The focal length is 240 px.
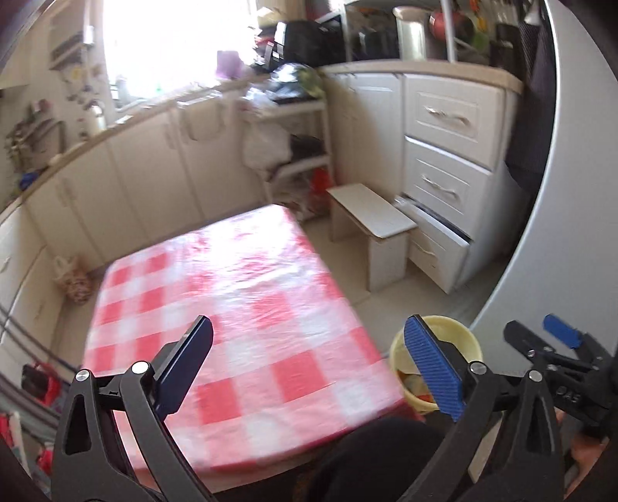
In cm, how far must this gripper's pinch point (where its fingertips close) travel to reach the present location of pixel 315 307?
20.7

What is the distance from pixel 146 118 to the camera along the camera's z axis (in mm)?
805

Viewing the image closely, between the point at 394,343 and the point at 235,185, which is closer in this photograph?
the point at 394,343

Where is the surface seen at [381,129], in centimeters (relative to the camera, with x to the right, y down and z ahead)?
(27.1, -44.6, 76.1)

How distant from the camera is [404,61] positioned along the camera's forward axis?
495mm

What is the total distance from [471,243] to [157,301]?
31.47 inches

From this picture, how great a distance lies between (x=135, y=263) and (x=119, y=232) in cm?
89.0

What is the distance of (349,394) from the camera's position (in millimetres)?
227

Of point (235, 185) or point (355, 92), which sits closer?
point (355, 92)

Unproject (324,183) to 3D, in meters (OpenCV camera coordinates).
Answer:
(0.089, -0.343, 1.174)

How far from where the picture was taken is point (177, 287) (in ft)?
1.286

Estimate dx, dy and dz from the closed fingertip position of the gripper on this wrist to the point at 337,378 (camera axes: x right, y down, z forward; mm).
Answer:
(35, 113, 115)

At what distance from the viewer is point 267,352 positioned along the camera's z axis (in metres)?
0.284

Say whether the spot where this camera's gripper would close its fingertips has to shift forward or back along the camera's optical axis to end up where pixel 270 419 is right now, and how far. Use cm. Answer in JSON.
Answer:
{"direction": "forward", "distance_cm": 8.1}

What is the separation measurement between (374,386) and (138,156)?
1288mm

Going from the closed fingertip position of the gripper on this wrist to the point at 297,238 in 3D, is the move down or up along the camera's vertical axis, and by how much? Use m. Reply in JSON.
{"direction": "up", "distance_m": 0.059}

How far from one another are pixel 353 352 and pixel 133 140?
49.31 inches

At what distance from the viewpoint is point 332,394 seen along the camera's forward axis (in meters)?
0.230

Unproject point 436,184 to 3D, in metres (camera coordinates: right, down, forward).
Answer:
(0.393, -0.201, 0.627)

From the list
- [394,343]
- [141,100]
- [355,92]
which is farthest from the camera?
[141,100]

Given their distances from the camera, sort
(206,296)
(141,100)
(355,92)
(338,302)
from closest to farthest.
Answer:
(338,302) < (206,296) < (355,92) < (141,100)

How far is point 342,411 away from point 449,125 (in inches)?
26.49

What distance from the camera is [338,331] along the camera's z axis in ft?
0.971

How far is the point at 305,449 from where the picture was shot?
18.4cm

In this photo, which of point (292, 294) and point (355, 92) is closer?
point (292, 294)

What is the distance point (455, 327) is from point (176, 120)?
1321mm

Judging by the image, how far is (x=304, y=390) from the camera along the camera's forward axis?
0.238 m
